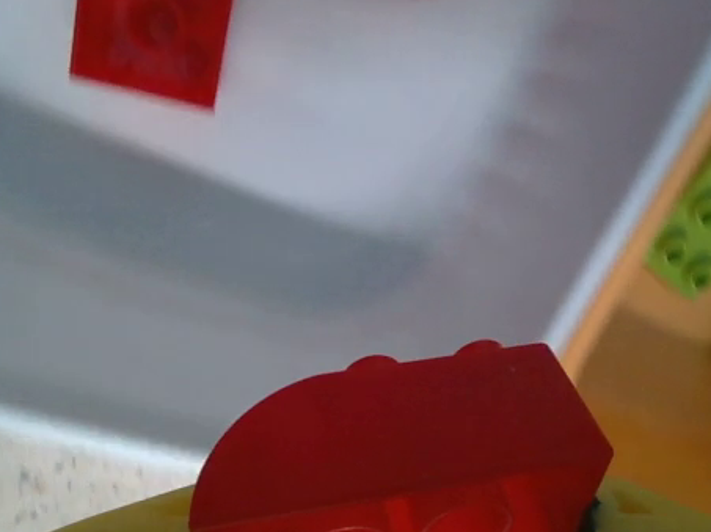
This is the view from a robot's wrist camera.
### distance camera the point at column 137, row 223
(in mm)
175 mm.

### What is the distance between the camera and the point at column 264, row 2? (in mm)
162 mm.

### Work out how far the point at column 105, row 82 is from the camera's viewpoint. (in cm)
14.2 cm.

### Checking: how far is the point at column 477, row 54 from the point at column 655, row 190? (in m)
0.078 m.

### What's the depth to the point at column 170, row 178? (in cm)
17.2 cm.

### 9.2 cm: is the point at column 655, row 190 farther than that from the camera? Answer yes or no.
Yes.

